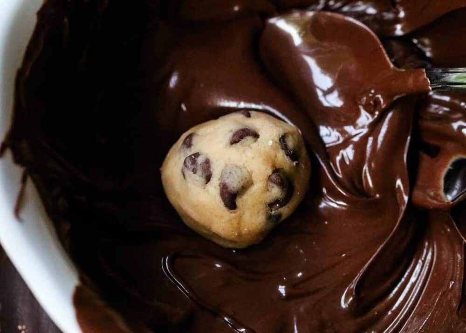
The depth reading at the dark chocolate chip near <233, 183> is 14 centimetres.
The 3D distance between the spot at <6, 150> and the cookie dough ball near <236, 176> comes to 5 centimetres.
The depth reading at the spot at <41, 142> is 13 centimetres.
